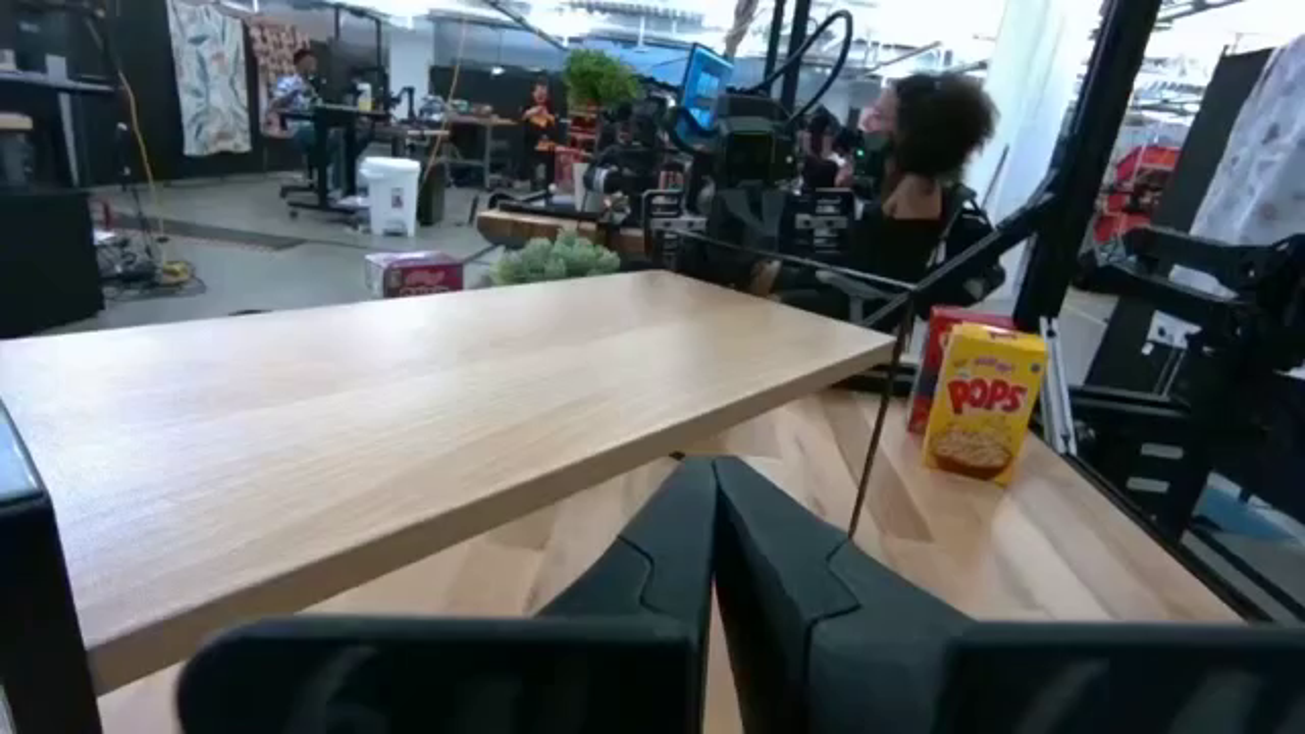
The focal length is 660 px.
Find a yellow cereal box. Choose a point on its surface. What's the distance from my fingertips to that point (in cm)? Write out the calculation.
Where the fingertips would meet: pixel (717, 488), depth ~ 11.0 cm
Yellow cereal box: pixel (994, 363), depth ~ 55.2 cm
Forward = object depth - fingertip depth = 55.2 - 11.0 = 44.2 cm
Right of the fingertips ~ 27.3 cm
Down from the fingertips ~ -2.6 cm
Total distance = sqrt(forward**2 + right**2 + down**2) = sqrt(44.2**2 + 27.3**2 + (-2.6)**2) = 52.0 cm
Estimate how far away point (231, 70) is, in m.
4.32
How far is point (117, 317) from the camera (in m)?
2.80
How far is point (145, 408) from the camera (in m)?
0.22
